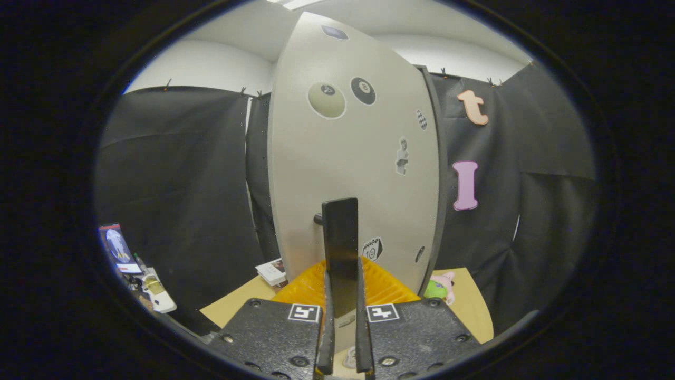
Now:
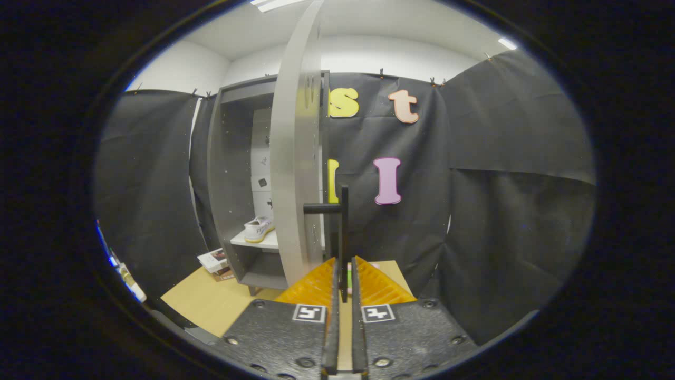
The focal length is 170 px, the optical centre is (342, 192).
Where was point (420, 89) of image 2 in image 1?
[483, 90]
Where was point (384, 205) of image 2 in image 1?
[461, 211]
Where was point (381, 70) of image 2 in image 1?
[442, 70]
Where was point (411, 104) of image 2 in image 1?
[479, 105]
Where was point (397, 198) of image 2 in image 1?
[474, 204]
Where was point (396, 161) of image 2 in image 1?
[474, 165]
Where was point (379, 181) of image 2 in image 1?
[458, 185]
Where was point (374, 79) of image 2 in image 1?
[439, 79]
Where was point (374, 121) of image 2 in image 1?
[448, 122]
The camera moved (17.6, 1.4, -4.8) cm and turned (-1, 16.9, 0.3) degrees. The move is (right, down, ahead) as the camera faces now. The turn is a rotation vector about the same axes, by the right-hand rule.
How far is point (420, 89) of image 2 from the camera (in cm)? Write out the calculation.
Match in image 1: (483, 90)
Lens distortion: too large to triangulate
Depth ≈ 84.0 cm
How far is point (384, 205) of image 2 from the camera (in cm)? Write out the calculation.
Match in image 1: (461, 211)
Lens distortion: too large to triangulate
Depth ≈ 97.6 cm
